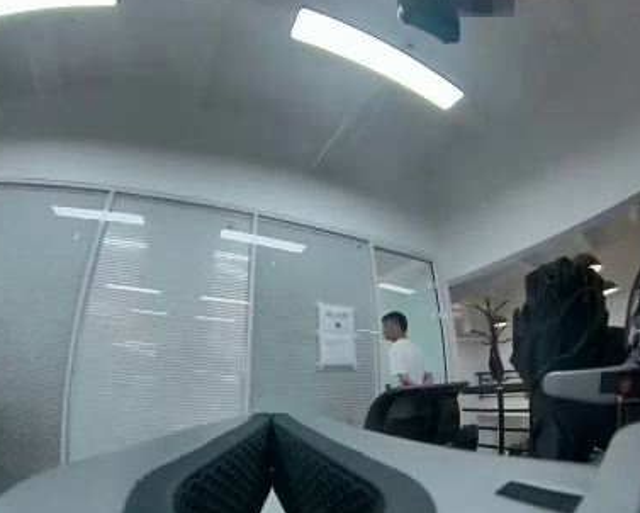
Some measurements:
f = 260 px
What depth does the camera see the point at (389, 187) at? Answer in m. Number only.
=> 2.66
Is the point at (214, 345) out past 0.6 meters from the camera? Reply YES or NO.
=> YES
Please report the distance between the lens and the point at (297, 167). Answer in m. Number only.
=> 2.14
Is the distance from the camera to the point at (236, 201) greater than the distance to the point at (314, 114)? Reply YES or NO.
=> NO
